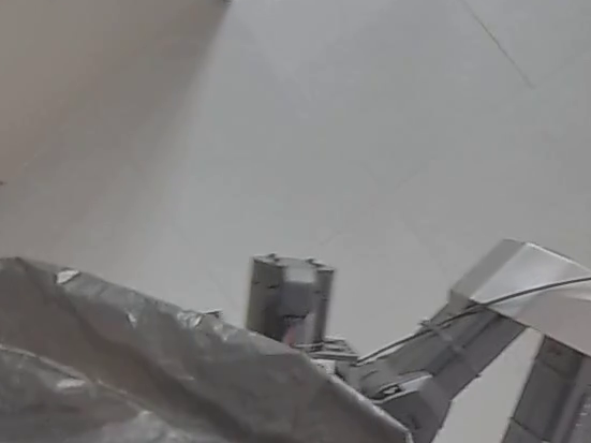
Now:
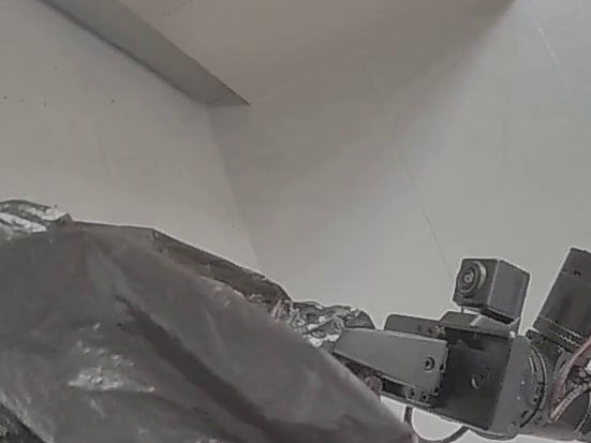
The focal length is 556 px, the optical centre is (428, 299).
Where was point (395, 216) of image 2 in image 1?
[163, 255]
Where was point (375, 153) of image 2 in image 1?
[130, 198]
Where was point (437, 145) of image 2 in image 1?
[185, 174]
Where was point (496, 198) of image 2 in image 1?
[253, 211]
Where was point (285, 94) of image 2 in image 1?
[35, 163]
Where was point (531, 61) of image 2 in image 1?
[258, 64]
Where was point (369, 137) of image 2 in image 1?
[121, 184]
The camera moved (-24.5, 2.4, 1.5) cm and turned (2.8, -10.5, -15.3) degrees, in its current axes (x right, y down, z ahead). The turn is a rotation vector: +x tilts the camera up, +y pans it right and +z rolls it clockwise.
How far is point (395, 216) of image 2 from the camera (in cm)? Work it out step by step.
Same point in image 1: (163, 255)
Lens distortion: too large to triangulate
Depth by eye ≈ 119.1 cm
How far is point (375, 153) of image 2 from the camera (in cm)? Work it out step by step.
Same point in image 1: (130, 198)
Lens distortion: too large to triangulate
Depth by eye ≈ 119.7 cm
